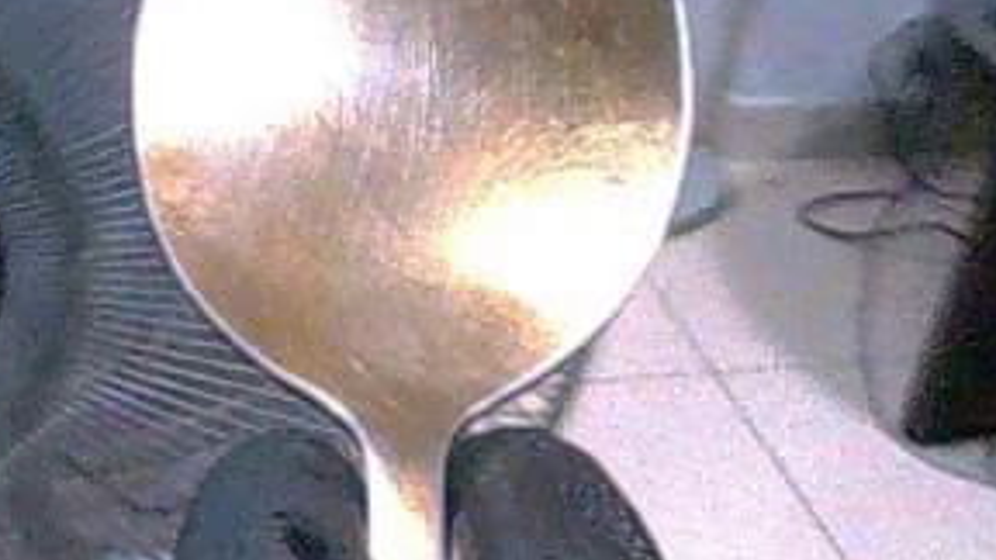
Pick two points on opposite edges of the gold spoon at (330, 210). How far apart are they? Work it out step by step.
Physical span ≈ 4.1 cm
Opposite edges: (137, 138), (609, 315)
Span in the image = √((609 − 137)² + (315 − 138)²) = 504 px
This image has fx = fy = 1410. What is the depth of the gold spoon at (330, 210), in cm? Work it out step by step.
Depth = focal length × physical span ÷ span in the image = 1410 × 4.1 ÷ 504 = 11.5 cm
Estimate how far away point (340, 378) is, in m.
0.111
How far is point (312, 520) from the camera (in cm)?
7.8
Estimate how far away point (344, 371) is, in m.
0.111
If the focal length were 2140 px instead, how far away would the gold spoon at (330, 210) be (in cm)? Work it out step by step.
Depth = focal length × physical span ÷ span in the image = 2140 × 4.1 ÷ 504 = 17.4 cm
